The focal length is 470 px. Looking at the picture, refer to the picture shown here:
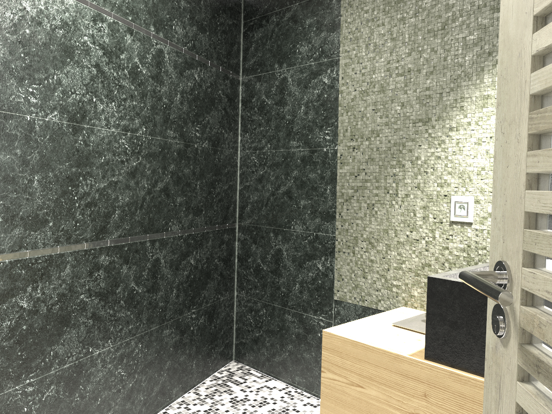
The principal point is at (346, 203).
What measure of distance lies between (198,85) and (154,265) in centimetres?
118

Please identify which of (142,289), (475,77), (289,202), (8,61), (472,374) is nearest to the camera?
(472,374)

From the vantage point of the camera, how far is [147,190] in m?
2.63

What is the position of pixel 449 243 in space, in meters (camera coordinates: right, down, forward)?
(0.53, 0.21, 2.43)

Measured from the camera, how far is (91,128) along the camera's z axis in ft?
7.31

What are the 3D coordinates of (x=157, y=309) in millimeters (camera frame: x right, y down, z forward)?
(-1106, 618, 2754)

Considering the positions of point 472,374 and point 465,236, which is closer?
point 472,374

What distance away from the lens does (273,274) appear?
337 cm

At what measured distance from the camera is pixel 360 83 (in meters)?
2.82

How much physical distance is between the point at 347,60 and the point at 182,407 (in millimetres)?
2361

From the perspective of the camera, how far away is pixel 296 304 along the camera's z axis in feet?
10.5

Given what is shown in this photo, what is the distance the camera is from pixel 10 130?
1.84 m

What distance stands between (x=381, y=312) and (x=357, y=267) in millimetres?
433

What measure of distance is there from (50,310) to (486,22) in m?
2.39

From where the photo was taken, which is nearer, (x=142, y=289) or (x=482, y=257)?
(x=482, y=257)

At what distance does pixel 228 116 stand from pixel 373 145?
128 cm

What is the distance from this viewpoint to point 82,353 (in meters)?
2.22

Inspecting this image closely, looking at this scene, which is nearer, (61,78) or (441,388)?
(441,388)

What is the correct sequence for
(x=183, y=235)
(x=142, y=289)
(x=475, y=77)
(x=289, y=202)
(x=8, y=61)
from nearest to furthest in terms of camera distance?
(x=8, y=61), (x=475, y=77), (x=142, y=289), (x=183, y=235), (x=289, y=202)

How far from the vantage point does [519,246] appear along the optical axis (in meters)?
0.82

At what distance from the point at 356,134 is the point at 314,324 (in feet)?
4.16

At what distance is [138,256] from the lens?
2579 mm

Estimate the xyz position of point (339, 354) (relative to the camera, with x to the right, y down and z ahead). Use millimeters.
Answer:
(-33, 667, 2075)
